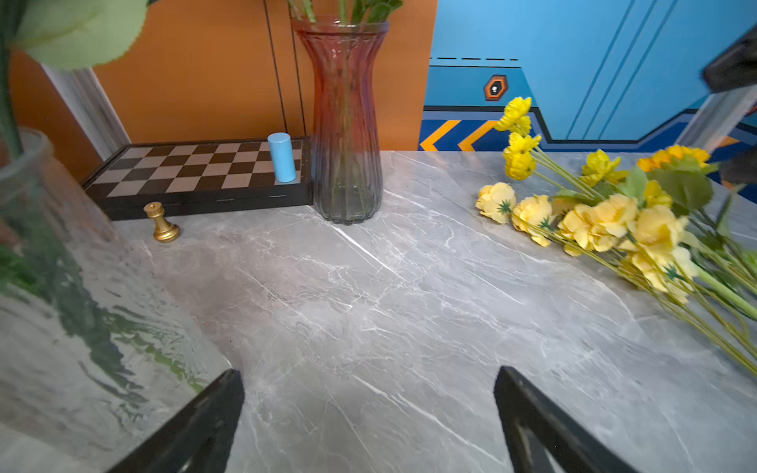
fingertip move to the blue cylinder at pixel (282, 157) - 120 millimetres left; 10 millimetres up; 303 millimetres forward.
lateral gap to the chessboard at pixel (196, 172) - 260 millimetres left.
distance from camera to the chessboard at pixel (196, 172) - 396 millimetres.
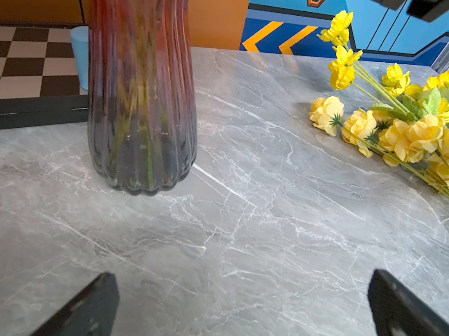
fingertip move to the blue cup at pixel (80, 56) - 167 millimetres left; 36 millimetres up; 209 millimetres forward.
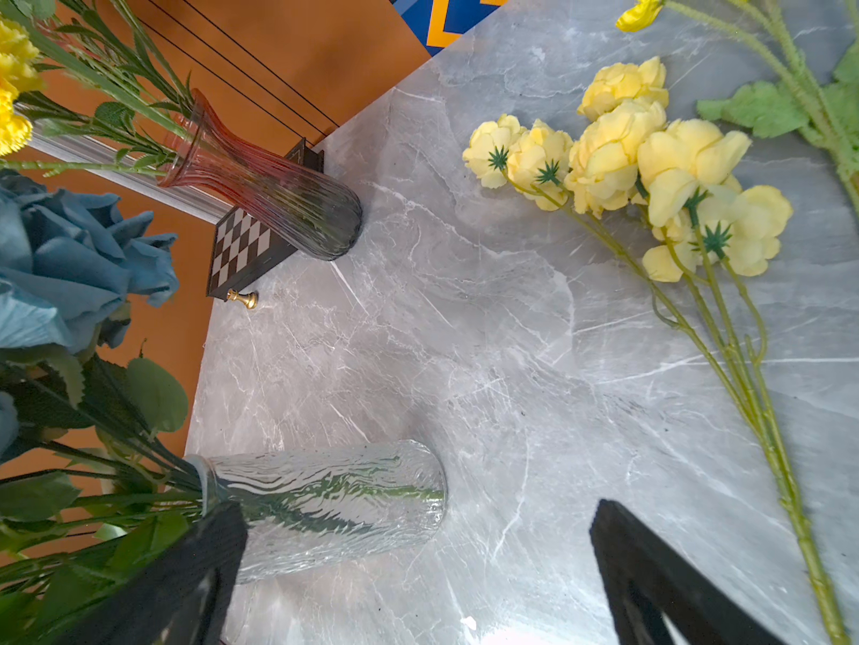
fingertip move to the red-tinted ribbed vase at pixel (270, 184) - 173 millimetres left; 27 millimetres up; 371 millimetres forward.
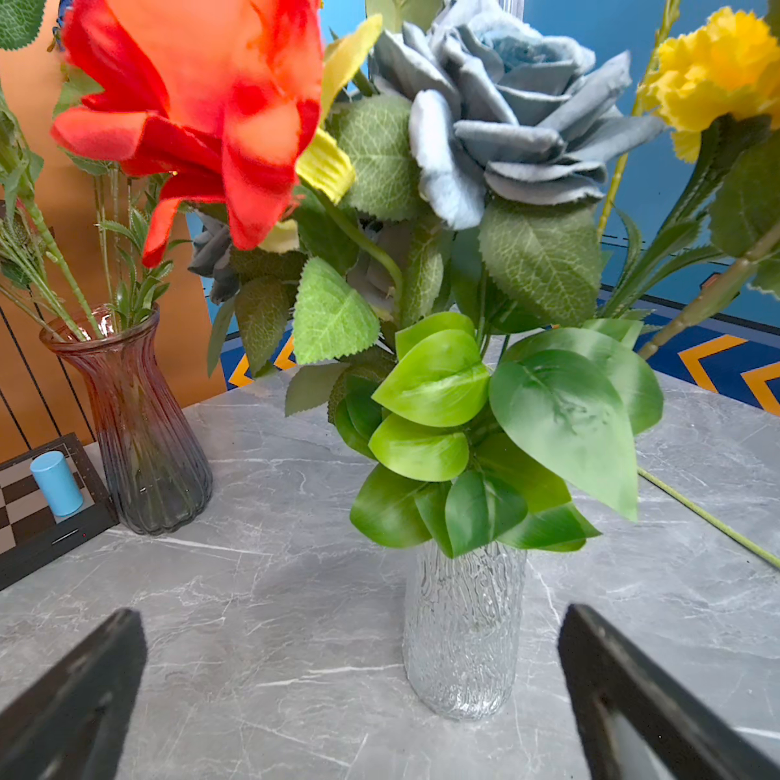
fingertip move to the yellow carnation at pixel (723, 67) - 111 millimetres right; 108 millimetres up; 95 millimetres forward.
